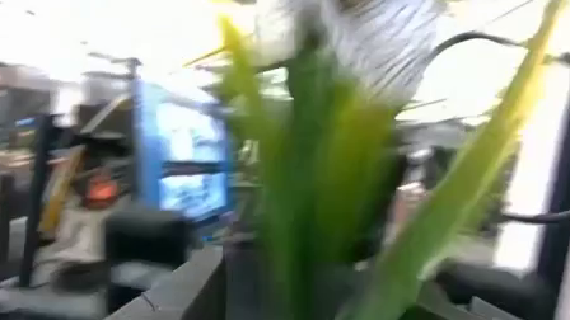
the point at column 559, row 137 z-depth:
52.9 cm
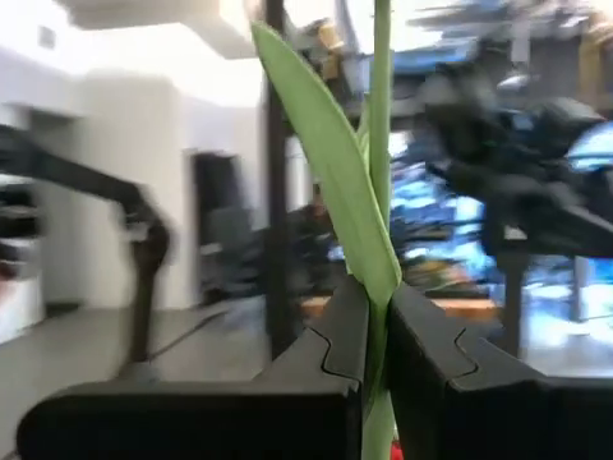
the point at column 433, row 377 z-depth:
6.4 cm
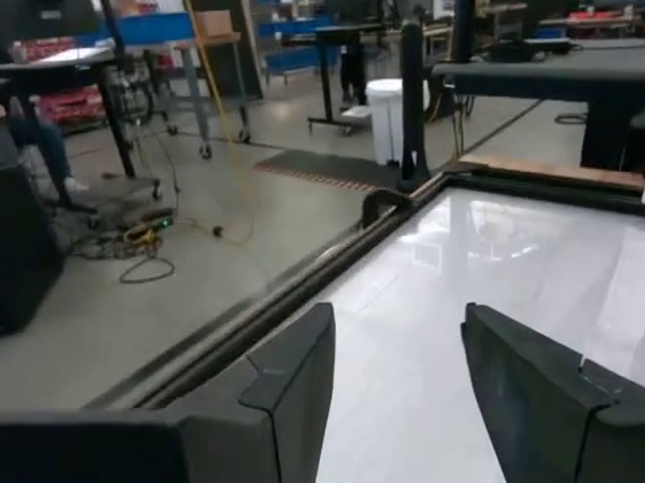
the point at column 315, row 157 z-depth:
388.0 cm
